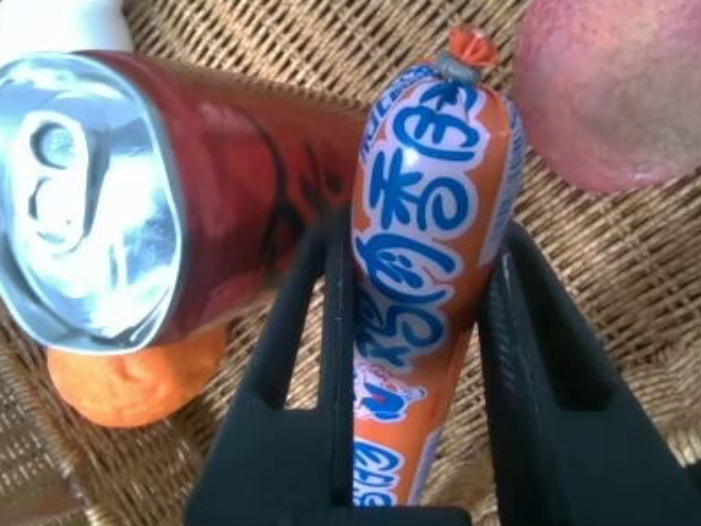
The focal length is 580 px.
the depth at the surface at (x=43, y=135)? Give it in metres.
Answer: Somewhere near 0.100 m.
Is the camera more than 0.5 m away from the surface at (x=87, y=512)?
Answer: no
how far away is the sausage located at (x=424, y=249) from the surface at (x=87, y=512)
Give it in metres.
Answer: Roughly 0.236 m.
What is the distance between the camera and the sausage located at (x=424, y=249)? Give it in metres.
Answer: Somewhere near 0.097 m.
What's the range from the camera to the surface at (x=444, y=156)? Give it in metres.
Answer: Approximately 0.089 m.
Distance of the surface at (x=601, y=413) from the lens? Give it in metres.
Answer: Maybe 0.077 m.
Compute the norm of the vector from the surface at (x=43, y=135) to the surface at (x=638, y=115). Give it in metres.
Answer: Roughly 0.127 m.
